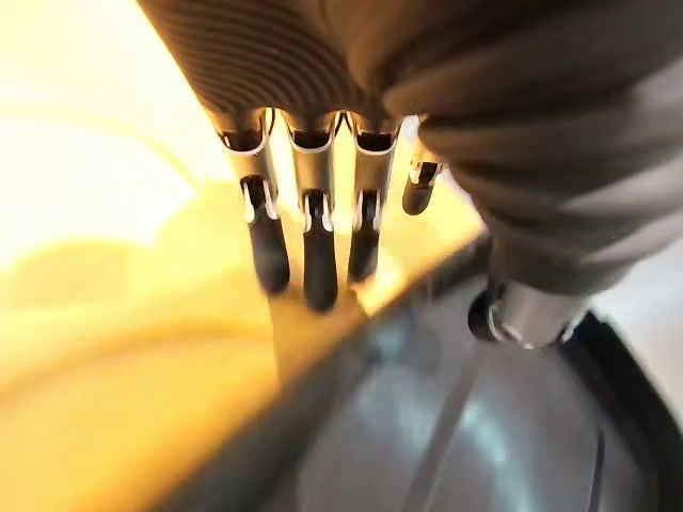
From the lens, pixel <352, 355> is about 10.5 cm away.
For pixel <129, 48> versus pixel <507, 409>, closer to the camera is pixel <507, 409>.
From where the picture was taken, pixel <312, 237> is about 10.1 cm away.
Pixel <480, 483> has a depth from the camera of 11.2 cm.
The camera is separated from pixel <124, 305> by 10.5 cm.
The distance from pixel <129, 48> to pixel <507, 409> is 23.5 cm.
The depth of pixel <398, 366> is 11.4 cm.
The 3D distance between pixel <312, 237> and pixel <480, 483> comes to 10.2 cm.
